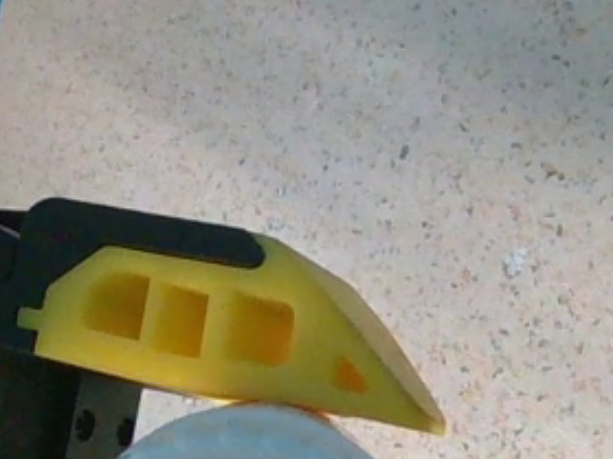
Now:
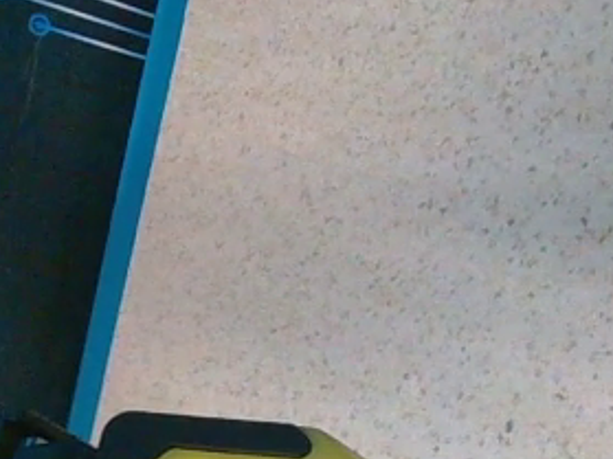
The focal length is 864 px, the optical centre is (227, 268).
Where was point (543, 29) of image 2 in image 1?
out of view
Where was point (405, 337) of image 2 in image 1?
[310, 43]
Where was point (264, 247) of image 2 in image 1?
out of view
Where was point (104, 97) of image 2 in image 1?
out of view
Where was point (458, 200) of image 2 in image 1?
out of view
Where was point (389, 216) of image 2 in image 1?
out of view
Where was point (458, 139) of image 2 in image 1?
out of view
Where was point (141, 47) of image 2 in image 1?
out of view
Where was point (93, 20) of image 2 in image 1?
out of view
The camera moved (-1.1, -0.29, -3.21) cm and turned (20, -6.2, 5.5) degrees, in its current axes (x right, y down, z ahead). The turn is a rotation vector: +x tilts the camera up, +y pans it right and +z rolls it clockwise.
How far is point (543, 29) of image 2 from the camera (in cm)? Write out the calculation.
Same point in image 1: out of view, so can't triangulate
Estimated depth ≈ 36.6 cm
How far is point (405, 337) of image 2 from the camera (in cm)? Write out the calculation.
Same point in image 1: (310, 43)
Lens distortion: small
With the camera's turn undone = (310, 43) rotated by (-20, 6.2, -5.5) degrees = (395, 337)
Disparity in x = 395 − 405 = -10 px
Pixels from centre = 395 − 227 = 168 px
Depth = (focal length × move right − pixels from centre × move ahead) ÷ disparity = (864 × (-1.1) − 168 × (-3.21)) ÷ (-10) = (-950.4 − (-539.28)) ÷ (-10) = -411.12 ÷ (-10) = 41.1 cm
